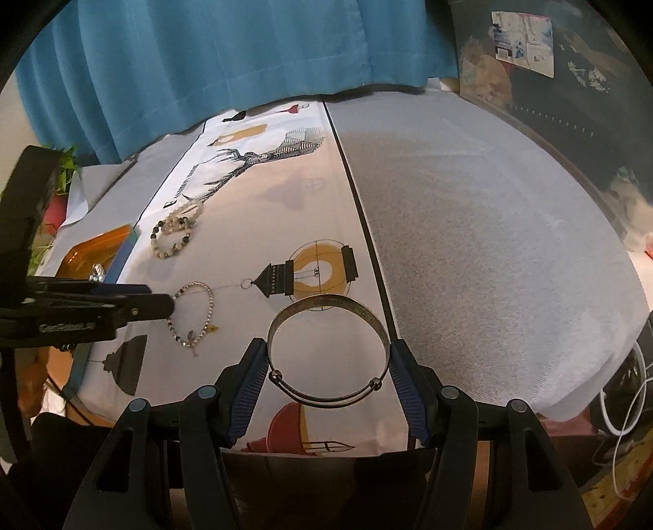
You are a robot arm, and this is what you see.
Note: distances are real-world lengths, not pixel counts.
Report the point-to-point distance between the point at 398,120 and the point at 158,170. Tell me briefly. Around 0.490 metres.
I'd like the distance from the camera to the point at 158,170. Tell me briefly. 0.420 metres, roughly.
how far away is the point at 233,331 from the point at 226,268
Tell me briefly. Roughly 0.063 metres.
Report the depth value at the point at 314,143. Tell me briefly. Around 0.332 metres.
